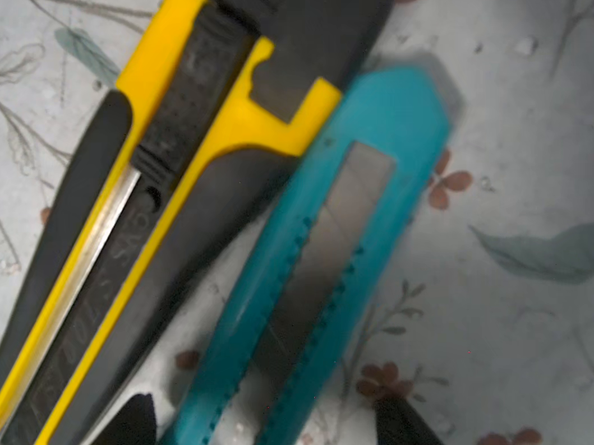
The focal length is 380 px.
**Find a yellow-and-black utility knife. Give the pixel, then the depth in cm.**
(x=157, y=152), 7.3 cm

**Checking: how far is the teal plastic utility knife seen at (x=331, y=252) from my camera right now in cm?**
The depth is 9.2 cm.

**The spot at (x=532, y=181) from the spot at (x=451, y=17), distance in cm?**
Best guess: 3.7 cm.

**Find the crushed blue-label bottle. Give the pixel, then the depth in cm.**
This image doesn't seem to have a crushed blue-label bottle in it.

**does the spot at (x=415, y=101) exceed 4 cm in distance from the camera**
Yes.

